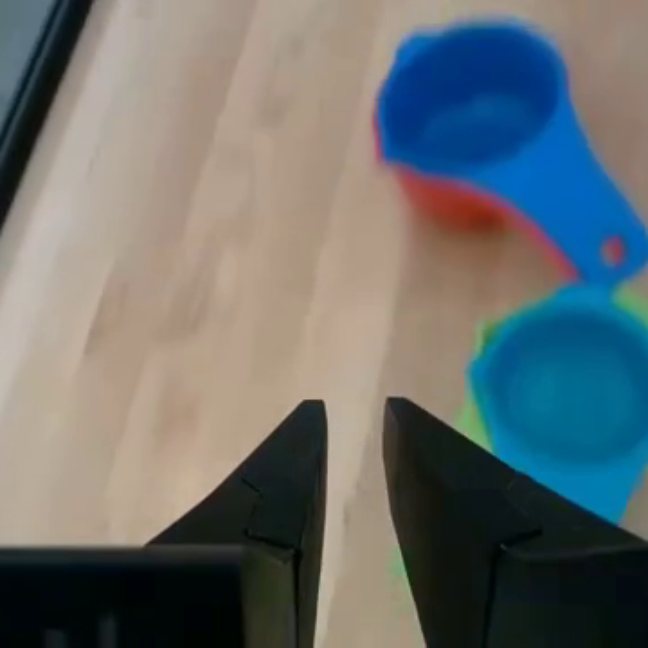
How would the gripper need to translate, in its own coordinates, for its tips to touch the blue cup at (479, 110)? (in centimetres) 7.4 centimetres to the right; 5.9 centimetres up; 20.4 centimetres forward
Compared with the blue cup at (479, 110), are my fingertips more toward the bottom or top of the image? bottom
